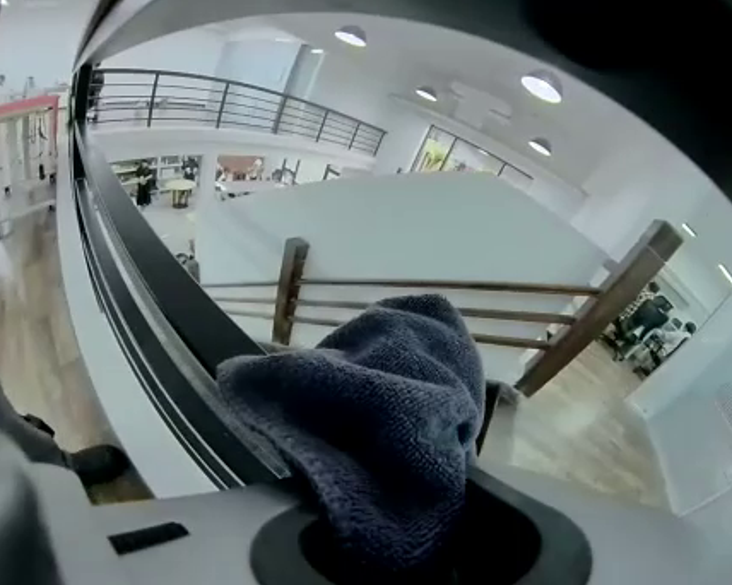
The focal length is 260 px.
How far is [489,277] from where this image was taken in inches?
54.79

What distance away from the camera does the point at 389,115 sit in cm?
719.3

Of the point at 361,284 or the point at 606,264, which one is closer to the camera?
the point at 606,264

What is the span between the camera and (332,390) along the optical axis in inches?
3.41

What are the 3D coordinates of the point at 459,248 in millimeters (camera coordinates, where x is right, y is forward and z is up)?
(543, 1478, 273)

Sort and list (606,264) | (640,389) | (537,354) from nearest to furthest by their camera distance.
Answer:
(606,264) → (537,354) → (640,389)

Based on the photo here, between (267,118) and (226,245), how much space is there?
13.405ft

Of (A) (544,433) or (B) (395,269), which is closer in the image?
(A) (544,433)

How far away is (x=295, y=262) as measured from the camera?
7.378ft

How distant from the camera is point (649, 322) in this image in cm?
213.8

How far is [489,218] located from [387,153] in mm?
7318

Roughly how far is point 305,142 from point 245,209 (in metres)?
4.19

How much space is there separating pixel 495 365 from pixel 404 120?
7791 millimetres

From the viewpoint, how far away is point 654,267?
74.1cm

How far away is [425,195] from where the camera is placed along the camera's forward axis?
1548mm

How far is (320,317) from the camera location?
2.29 meters

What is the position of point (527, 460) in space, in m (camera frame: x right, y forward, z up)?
(0.790, 0.957, -0.852)

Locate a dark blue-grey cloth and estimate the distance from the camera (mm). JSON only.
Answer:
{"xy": [377, 416], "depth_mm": 82}
